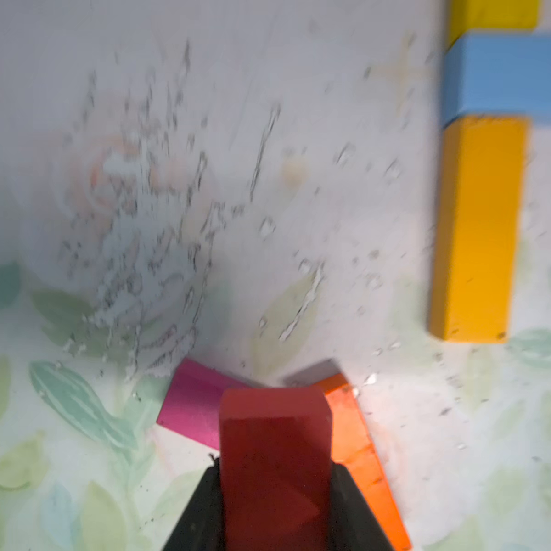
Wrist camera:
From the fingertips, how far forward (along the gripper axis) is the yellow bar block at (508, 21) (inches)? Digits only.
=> 3.6
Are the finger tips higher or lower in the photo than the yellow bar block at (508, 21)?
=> Lower.
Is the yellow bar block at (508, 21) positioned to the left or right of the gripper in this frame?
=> right
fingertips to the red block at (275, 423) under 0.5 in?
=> No.
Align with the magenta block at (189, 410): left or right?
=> left
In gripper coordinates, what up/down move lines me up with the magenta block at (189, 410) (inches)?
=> 1.1 down
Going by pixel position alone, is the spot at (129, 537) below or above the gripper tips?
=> Below.
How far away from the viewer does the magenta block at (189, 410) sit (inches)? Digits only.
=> 6.0
